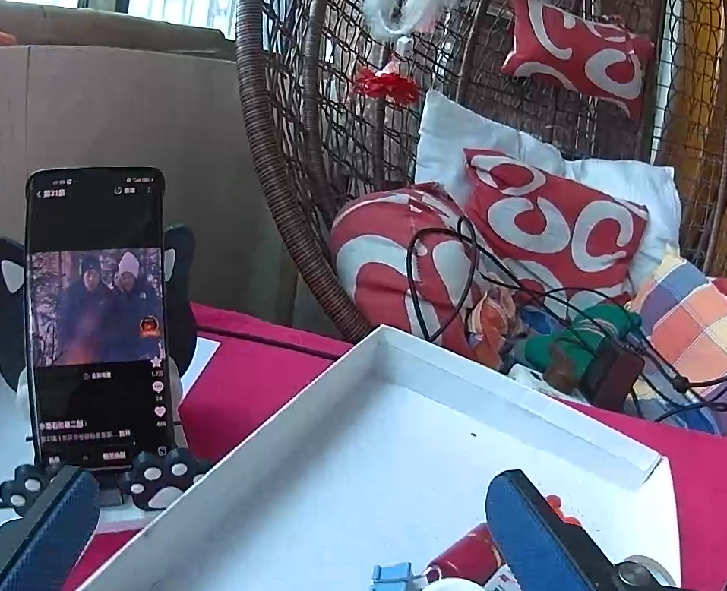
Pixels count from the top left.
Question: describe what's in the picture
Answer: A phone on a black paw-footed stand and a shallow white box sit on a pink surface, with a wicker chair holding red and white pillows and tangled cables behind them.

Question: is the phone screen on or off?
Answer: The screen is on and showing a video.

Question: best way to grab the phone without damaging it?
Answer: Grip the side edges gently, avoid the screen

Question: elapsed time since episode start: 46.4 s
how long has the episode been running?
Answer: 46.4 s

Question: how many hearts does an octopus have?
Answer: An octopus has three hearts.

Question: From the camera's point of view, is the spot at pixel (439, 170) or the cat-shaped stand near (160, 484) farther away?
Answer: spot at pixel (439, 170)

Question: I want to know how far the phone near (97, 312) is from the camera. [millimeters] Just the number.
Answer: 198

